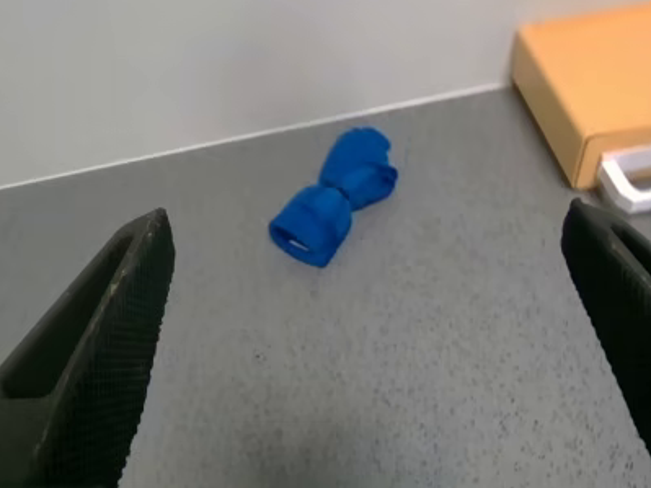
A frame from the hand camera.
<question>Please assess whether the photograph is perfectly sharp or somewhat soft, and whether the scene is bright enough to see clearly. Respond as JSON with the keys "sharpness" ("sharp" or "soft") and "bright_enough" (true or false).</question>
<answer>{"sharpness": "soft", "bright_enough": true}</answer>
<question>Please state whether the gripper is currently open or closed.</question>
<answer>The gripper is open.</answer>
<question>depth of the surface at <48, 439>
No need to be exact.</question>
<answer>Approx. 7cm</answer>
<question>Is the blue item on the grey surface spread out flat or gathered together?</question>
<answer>The blue item is gathered together, with a pinched middle.</answer>
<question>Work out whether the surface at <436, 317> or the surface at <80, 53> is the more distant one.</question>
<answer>The surface at <80, 53></answer>
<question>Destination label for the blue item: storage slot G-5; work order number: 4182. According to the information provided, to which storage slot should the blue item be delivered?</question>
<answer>Storage slot G-5</answer>
